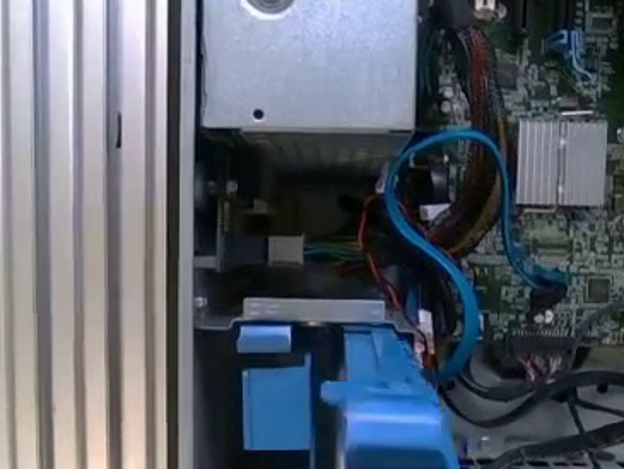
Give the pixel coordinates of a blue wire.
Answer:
(433, 250)

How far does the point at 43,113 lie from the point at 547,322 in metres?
0.288

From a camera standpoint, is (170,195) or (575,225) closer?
(170,195)

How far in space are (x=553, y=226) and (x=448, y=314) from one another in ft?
0.275

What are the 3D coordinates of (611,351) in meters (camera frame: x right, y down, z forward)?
(0.156, 0.061, 0.344)

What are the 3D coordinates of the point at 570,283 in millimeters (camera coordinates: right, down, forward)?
(130, 25, 336)

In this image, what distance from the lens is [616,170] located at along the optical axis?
0.336 meters

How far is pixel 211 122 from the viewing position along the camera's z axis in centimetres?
20.2

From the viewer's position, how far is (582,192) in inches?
13.01

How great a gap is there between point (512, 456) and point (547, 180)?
139mm

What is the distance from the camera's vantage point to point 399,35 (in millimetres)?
200

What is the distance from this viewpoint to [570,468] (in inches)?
12.79

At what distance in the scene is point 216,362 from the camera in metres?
0.219

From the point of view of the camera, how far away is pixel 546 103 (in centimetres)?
33.8

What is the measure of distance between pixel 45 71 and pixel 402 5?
9.55 inches

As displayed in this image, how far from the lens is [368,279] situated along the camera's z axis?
0.925 feet

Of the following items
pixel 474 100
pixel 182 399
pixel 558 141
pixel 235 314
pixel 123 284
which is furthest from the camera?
pixel 123 284

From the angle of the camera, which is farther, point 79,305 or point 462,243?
point 79,305
